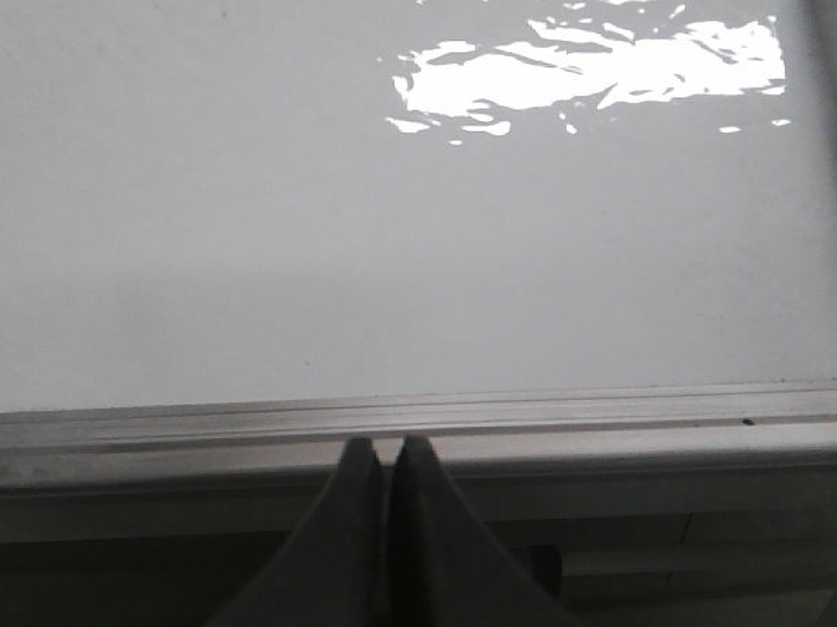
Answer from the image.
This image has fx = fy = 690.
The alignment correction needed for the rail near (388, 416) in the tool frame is 0.1 centimeters to the right and 2.4 centimeters down.
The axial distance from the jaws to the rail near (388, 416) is 6.3 centimeters.
